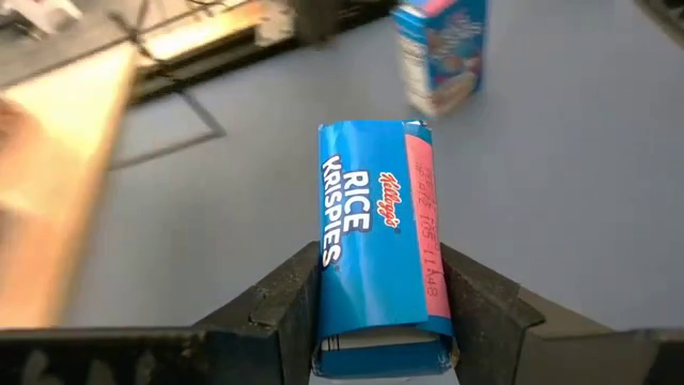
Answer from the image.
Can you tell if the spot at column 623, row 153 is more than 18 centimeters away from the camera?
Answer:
yes
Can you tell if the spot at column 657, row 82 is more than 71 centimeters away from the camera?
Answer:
no
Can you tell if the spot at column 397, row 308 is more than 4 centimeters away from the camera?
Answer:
yes
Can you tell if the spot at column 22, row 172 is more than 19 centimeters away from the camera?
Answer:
yes
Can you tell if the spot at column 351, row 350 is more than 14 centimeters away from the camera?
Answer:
no
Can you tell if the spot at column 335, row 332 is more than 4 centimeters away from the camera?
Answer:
yes
